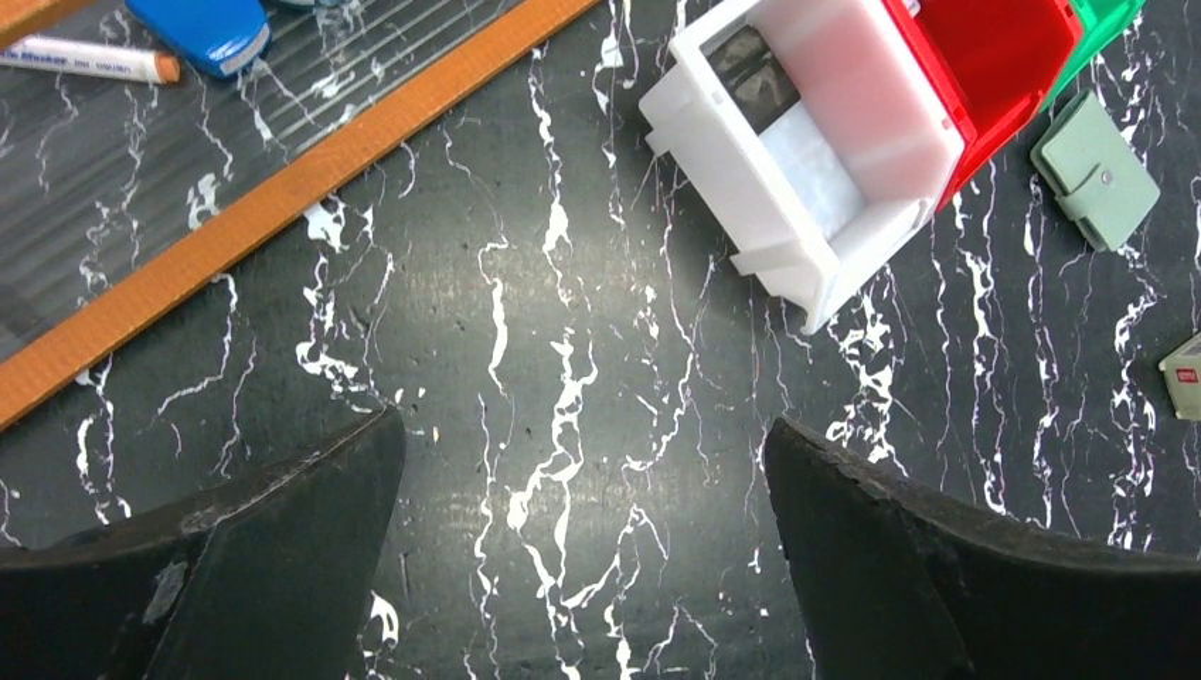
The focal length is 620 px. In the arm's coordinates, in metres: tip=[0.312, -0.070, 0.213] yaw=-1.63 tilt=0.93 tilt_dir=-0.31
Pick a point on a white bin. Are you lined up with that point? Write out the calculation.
White bin: at (850, 234)
Going straight down, the gripper lands at: (470, 380)
Gap right in the image ≈ 0.237 m
Gap up in the image ≈ 0.091 m
Image right, in the arm's axes = (cos(yaw), sin(yaw)) = (cos(-1.63), sin(-1.63)) = (-0.059, -0.998)
Image up, in the arm's axes = (-sin(yaw), cos(yaw)) = (0.998, -0.059)
Move = gap right × image right + gap up × image up = 0.237 × (-0.059, -0.998) + 0.091 × (0.998, -0.059) = (0.077, -0.242) m
Target = tip + move = (0.312, -0.070) + (0.077, -0.242) = (0.389, -0.312) m
Length of the move = √(0.077² + (-0.242)²) = 0.254 m
Lined up (within 0.02 m)? 0.254 ≥ 0.02, so no
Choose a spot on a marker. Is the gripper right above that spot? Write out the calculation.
Marker: at (85, 60)
Going straight down, the gripper lands at: (470, 380)
Gap right in the image ≈ -0.173 m
Gap up in the image ≈ 0.146 m
Image right, in the arm's axes = (cos(yaw), sin(yaw)) = (cos(-1.63), sin(-1.63)) = (-0.059, -0.998)
Image up, in the arm's axes = (-sin(yaw), cos(yaw)) = (0.998, -0.059)
Move = gap right × image right + gap up × image up = -0.173 × (-0.059, -0.998) + 0.146 × (0.998, -0.059) = (0.156, 0.164) m
Target = tip + move = (0.312, -0.070) + (0.156, 0.164) = (0.468, 0.094) m
Length of the move = √(0.156² + 0.164²) = 0.226 m
Lined up (within 0.02 m)? 0.226 ≥ 0.02, so no
